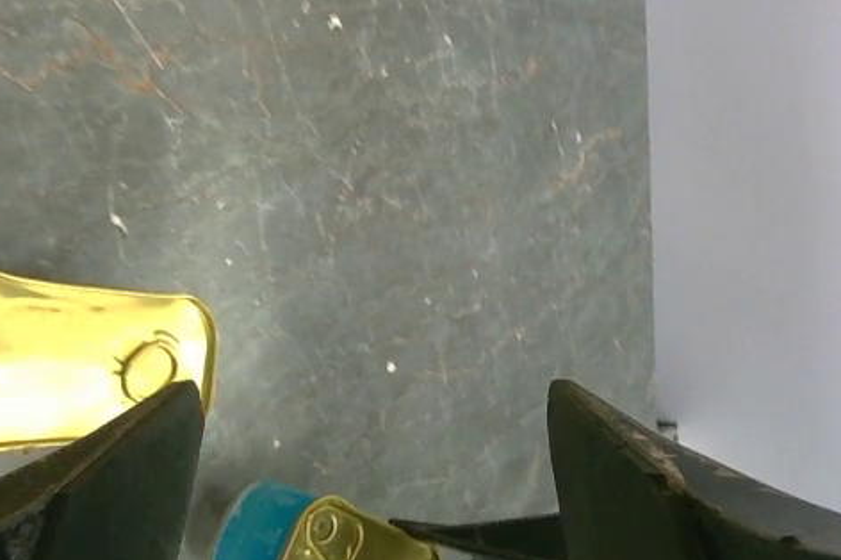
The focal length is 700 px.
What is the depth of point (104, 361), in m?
0.236
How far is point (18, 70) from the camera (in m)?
0.261
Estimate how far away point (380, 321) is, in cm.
42.2
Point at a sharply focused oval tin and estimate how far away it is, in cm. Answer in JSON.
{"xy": [0, 361], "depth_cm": 21.1}
